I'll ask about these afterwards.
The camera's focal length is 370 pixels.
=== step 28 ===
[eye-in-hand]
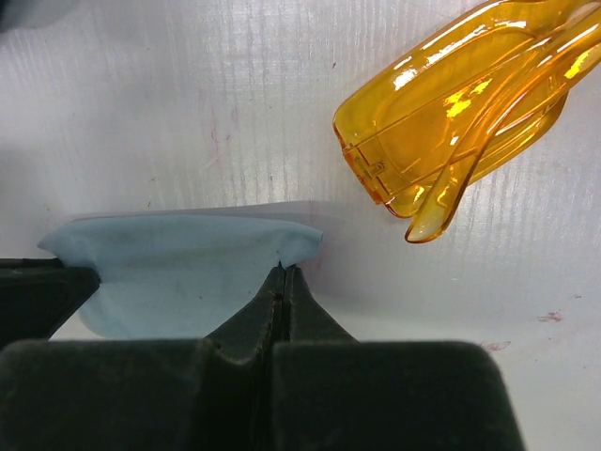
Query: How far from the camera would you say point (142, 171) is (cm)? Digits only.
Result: 14.5
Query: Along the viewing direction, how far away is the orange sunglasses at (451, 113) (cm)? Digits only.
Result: 10.1
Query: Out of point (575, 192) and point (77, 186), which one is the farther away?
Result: point (77, 186)
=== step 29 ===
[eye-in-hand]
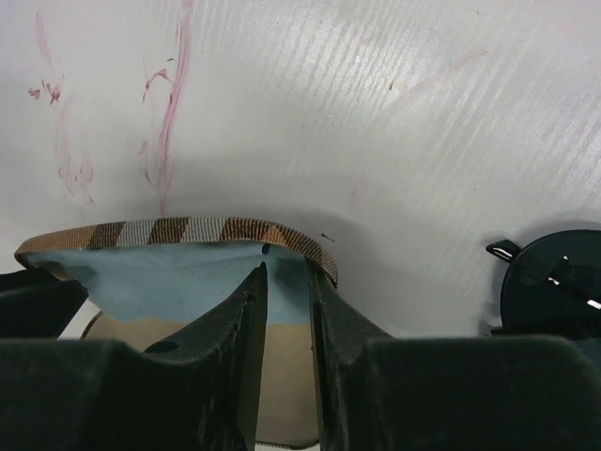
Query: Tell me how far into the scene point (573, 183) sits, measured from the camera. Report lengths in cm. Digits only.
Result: 12.4
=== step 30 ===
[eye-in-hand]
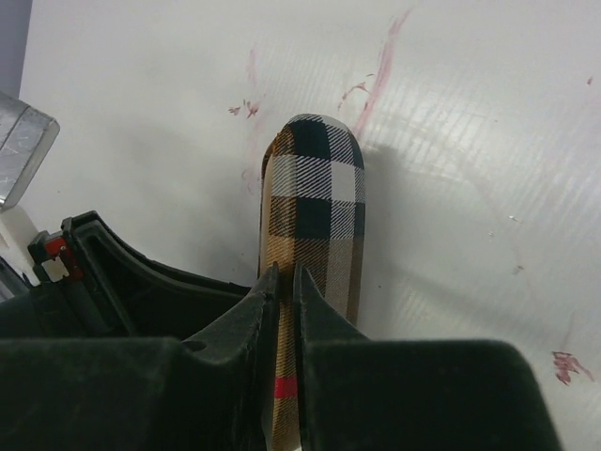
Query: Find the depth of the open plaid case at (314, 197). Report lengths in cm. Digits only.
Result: 15.4
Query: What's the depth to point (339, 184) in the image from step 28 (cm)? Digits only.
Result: 13.2
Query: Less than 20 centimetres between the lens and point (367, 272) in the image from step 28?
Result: Yes
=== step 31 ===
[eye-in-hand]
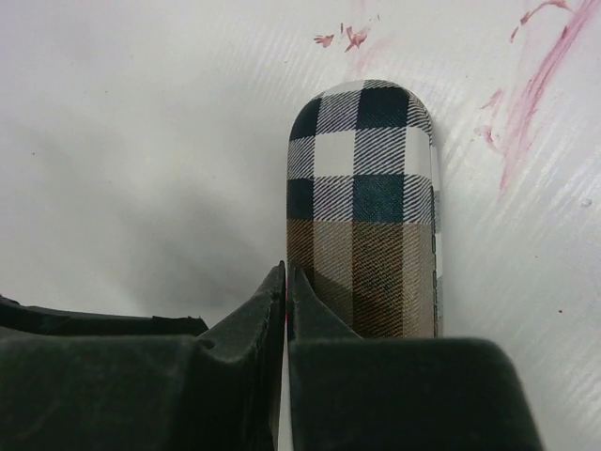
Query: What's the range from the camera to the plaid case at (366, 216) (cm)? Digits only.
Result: 13.4
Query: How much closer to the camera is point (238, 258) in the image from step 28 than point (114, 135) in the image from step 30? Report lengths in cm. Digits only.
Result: 17.4
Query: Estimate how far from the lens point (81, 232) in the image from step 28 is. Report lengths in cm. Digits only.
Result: 16.1
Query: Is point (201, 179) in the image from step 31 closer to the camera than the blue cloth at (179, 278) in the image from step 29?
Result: No
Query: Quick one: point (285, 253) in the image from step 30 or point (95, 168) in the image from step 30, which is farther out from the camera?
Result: point (95, 168) in the image from step 30
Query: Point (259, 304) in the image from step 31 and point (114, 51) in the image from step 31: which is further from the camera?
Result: point (114, 51) in the image from step 31
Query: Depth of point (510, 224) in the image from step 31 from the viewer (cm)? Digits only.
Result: 14.7
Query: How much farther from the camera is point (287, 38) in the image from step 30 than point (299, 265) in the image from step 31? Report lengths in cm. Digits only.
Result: 8.1
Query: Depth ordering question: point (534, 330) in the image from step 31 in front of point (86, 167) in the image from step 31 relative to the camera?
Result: Yes
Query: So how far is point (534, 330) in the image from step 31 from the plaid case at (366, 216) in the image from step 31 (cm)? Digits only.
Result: 8.3
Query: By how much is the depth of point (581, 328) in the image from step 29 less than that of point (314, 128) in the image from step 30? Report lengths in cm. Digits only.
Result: 3.6
